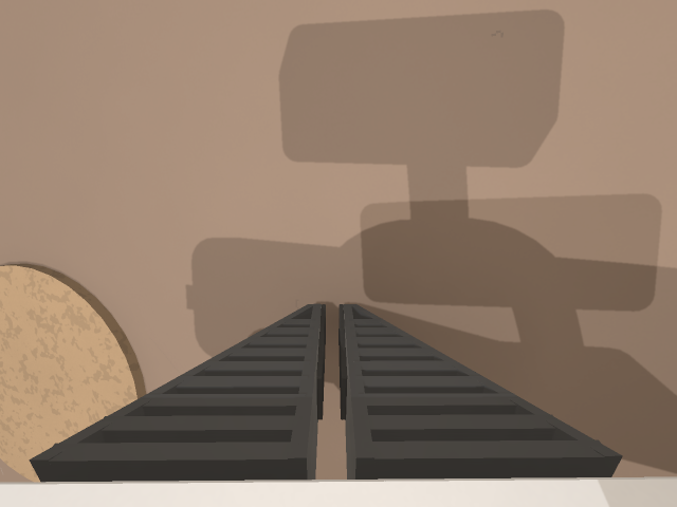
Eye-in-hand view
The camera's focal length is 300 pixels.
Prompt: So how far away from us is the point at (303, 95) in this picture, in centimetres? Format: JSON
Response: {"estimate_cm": 8.9}

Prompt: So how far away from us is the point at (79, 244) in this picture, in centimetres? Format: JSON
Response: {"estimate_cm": 11.6}

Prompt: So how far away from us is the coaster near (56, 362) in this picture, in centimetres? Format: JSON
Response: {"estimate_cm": 12.3}

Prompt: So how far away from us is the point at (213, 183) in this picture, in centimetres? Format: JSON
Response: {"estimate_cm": 10.0}

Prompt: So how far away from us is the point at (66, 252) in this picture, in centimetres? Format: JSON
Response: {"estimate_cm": 11.8}

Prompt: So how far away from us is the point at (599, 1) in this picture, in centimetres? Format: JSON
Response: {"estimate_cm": 7.1}

